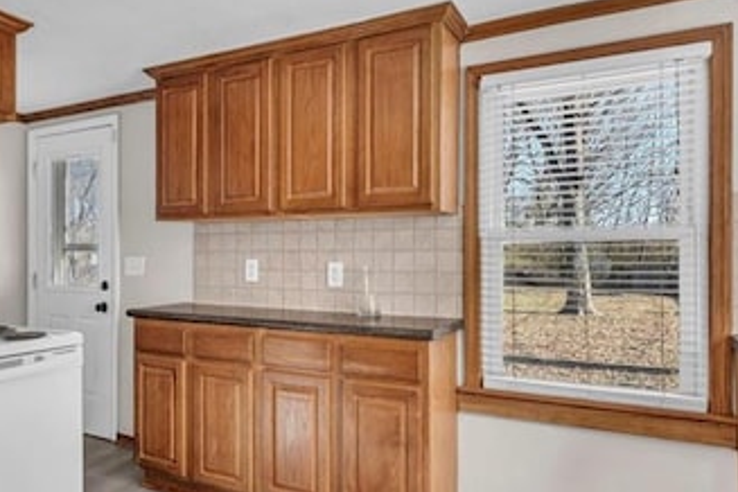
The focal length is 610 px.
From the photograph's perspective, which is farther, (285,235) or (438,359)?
(285,235)

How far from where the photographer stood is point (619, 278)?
8.95 feet

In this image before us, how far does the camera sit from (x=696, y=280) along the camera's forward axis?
2.60 metres

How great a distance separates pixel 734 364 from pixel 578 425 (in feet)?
2.03

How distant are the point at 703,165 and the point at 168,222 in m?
2.64

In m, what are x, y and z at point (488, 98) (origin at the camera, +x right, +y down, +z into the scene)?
(0.53, -0.68, 2.92)

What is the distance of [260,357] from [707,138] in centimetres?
205

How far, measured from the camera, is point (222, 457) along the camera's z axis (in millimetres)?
2848

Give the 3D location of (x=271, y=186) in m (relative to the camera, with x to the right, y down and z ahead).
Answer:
(-0.50, -0.29, 2.96)

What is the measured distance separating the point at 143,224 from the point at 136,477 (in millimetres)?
1530

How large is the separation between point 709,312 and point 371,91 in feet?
5.36

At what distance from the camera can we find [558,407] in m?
2.75

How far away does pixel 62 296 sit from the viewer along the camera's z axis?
3.98 metres

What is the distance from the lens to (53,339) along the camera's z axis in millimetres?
2188

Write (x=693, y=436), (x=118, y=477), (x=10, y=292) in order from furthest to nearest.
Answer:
(x=10, y=292) > (x=118, y=477) > (x=693, y=436)

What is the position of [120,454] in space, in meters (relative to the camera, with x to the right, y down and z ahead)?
(-1.56, 1.30, 3.58)

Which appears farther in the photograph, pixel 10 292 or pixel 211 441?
pixel 10 292

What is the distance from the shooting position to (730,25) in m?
2.55

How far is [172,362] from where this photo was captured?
296cm

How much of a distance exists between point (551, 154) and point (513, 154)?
16 centimetres

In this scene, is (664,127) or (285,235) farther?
(285,235)

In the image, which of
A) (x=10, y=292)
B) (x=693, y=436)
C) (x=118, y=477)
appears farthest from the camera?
(x=10, y=292)

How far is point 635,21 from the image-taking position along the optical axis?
2.68 metres
